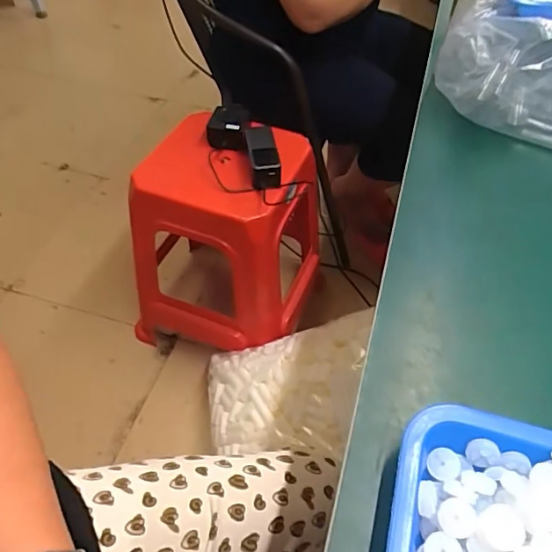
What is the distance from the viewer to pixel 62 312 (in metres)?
1.323

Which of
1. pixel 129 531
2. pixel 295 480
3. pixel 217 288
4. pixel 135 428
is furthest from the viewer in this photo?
pixel 217 288

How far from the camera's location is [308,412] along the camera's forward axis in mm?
913

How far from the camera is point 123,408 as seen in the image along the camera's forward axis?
116.0cm

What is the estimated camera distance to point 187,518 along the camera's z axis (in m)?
0.477

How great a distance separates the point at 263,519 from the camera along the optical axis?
50.6 centimetres

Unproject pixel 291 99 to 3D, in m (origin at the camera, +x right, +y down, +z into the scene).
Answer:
(0.041, -0.468, 1.329)

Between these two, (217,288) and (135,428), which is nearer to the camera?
(135,428)

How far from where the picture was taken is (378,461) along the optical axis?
34.7cm

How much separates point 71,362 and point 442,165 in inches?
40.05

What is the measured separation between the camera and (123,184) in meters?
1.738

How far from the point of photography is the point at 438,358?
0.407m

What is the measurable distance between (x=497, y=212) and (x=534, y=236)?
0.148 ft

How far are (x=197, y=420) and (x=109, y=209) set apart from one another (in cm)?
99.8

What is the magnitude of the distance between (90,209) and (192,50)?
2.736ft

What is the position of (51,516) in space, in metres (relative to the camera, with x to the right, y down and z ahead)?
(-0.124, 0.133, 0.277)

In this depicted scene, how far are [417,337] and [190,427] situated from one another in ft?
2.721

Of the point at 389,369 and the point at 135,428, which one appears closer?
the point at 389,369

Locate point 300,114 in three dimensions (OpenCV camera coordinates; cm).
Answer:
(6.5, -43.6, 135.4)

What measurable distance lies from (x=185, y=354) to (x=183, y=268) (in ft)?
1.202

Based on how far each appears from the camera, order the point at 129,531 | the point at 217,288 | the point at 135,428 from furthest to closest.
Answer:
the point at 217,288
the point at 135,428
the point at 129,531

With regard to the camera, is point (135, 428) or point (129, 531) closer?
point (129, 531)

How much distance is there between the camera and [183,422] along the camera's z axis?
113.4cm
